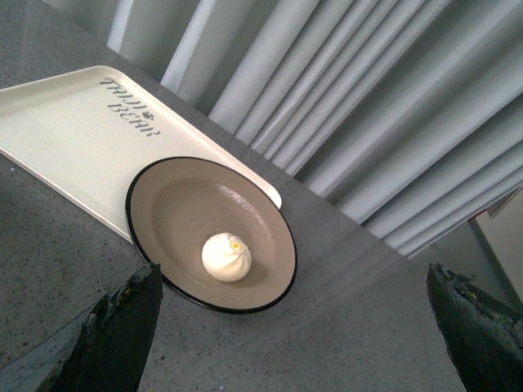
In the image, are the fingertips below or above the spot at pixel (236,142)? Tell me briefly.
In the image, the fingertips are below the spot at pixel (236,142).
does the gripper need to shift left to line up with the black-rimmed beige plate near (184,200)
Yes
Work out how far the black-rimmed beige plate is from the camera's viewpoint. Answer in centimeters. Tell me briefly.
Approximately 42.0 cm.
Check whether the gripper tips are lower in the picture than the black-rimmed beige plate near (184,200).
Yes.
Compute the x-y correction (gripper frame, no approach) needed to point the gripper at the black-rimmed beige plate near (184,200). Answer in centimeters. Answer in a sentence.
The gripper should go 10.9 cm to the left and 14.1 cm down.
